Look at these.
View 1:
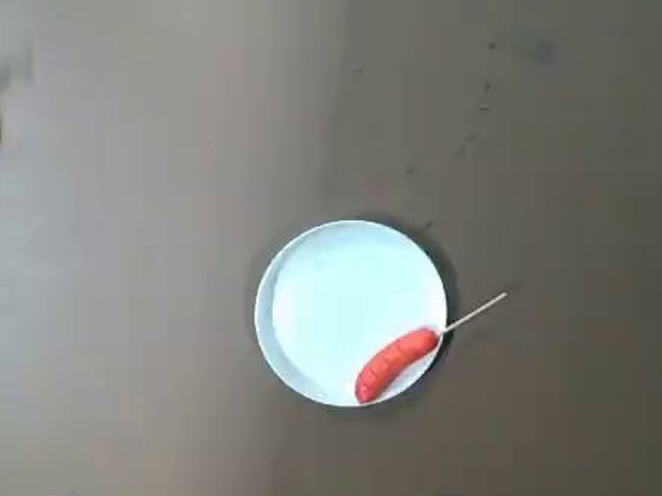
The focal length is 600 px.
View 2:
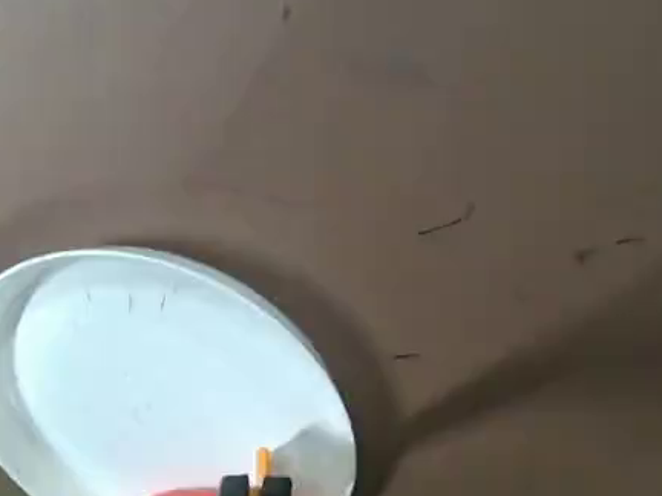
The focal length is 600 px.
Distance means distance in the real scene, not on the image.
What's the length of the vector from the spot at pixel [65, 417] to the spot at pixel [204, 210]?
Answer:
roughly 14.0 cm
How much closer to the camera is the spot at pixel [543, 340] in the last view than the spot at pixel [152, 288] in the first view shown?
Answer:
35.4 cm
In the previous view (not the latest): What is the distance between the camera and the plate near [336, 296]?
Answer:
roughly 58.0 cm
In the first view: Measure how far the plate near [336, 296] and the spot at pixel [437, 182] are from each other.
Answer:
roughly 14.4 cm
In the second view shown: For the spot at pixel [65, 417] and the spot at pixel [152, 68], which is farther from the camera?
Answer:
the spot at pixel [65, 417]
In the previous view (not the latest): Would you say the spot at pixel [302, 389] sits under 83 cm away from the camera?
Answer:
yep
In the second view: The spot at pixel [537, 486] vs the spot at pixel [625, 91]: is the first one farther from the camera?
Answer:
yep
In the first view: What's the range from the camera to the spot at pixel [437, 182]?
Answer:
roughly 57.6 cm
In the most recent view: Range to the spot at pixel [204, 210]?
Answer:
roughly 21.9 cm
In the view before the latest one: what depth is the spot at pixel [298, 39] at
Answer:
roughly 55.6 cm
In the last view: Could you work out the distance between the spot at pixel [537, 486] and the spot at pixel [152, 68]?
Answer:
roughly 22.6 cm
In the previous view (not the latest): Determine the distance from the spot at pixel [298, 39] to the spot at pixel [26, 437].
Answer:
roughly 48.3 cm
